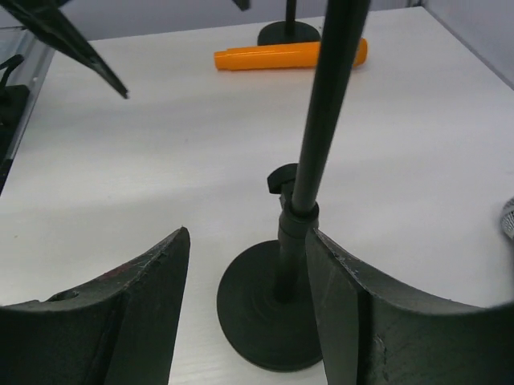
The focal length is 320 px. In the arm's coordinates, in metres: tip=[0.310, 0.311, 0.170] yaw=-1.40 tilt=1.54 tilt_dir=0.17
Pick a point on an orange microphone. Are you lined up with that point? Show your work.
Orange microphone: at (289, 54)
Going straight down, the gripper lands at: (248, 324)
Gap right in the image ≈ 0.057 m
Gap up in the image ≈ 0.384 m
Image right, in the arm's axes = (cos(yaw), sin(yaw)) = (cos(-1.40), sin(-1.40)) = (0.170, -0.985)
Image up, in the arm's axes = (-sin(yaw), cos(yaw)) = (0.985, 0.170)
Move = gap right · image right + gap up · image up = 0.057 · (0.170, -0.985) + 0.384 · (0.985, 0.170) = (0.388, 0.009) m
Goal = tip + move = (0.310, 0.311) + (0.388, 0.009) = (0.698, 0.320) m
Distance to move = √(0.388² + 0.009²) = 0.388 m
Lined up (within 0.02 m)? 0.388 ≥ 0.02, so no
